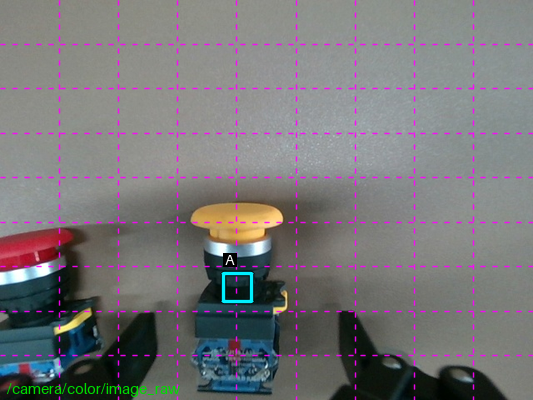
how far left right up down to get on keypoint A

Needs 0.2cm left and 2.5cm up to point at keypoint A.

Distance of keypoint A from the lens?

Roughly 13.8cm from the viewpoint.

